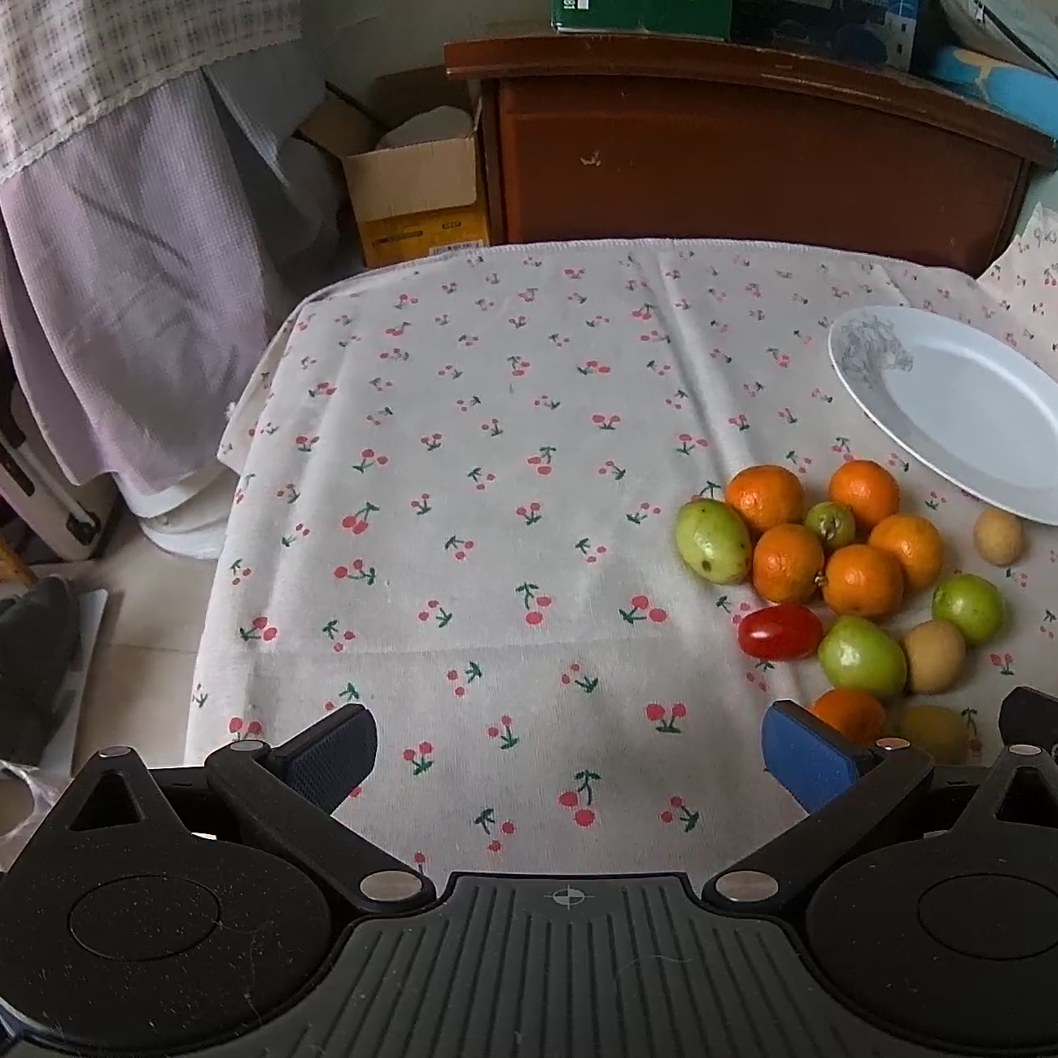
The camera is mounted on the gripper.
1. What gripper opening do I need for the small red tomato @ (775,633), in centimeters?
around 2.0 centimeters
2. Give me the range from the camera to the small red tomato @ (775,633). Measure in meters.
around 0.209 meters
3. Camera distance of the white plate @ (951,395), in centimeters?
around 31.1 centimeters
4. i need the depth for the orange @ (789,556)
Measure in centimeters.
around 21.6 centimeters
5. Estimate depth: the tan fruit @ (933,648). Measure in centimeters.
around 19.5 centimeters
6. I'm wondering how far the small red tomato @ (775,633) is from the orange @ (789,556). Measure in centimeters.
around 3.0 centimeters
